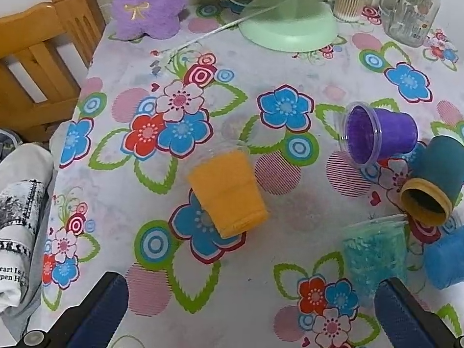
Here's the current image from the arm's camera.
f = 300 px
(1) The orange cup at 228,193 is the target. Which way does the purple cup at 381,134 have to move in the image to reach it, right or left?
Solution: left
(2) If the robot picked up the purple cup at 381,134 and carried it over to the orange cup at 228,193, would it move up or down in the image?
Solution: down
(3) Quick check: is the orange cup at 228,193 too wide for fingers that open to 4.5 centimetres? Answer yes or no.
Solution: yes
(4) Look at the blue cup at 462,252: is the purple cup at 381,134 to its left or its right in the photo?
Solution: left
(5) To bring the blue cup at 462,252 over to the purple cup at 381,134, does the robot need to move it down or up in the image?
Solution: up
